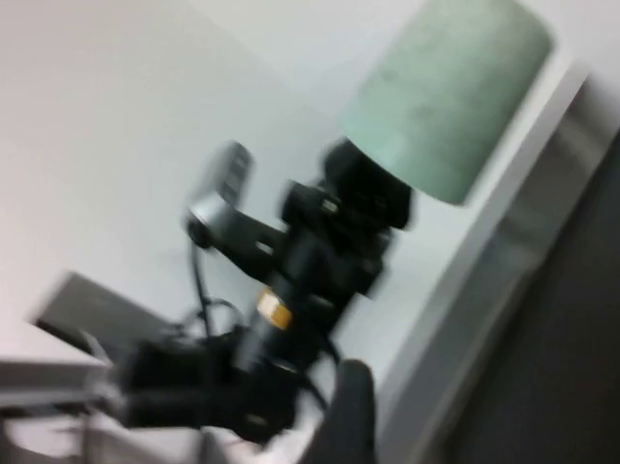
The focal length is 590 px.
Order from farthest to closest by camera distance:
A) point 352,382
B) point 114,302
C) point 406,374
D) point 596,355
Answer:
point 114,302 → point 406,374 → point 596,355 → point 352,382

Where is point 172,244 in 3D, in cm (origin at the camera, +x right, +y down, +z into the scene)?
(-27.7, 2.6, 118.9)

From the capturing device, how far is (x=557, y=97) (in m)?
0.852

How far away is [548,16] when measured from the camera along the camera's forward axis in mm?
770

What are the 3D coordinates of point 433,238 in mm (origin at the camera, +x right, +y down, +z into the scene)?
(184, 10, 884)

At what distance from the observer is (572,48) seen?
79.1 cm

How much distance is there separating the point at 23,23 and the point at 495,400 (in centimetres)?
100.9

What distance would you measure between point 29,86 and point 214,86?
0.340 m

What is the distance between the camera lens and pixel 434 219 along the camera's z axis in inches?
35.58

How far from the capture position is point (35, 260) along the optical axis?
3.640ft

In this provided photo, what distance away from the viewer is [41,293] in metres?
1.113

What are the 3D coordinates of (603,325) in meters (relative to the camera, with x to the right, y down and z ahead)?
(0.293, 0.094, 0.597)

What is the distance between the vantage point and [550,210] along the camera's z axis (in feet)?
2.910

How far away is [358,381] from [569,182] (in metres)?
0.889

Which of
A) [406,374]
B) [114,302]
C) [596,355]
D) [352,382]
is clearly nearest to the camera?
[352,382]

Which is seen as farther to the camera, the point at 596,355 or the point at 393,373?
the point at 393,373

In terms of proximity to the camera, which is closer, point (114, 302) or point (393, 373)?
point (393, 373)

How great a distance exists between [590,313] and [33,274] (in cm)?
94.3

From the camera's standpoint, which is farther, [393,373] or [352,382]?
[393,373]

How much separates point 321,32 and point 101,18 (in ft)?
1.365

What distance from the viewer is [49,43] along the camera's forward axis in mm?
1099

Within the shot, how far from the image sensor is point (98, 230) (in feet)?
3.753

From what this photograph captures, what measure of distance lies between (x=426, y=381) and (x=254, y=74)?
728mm
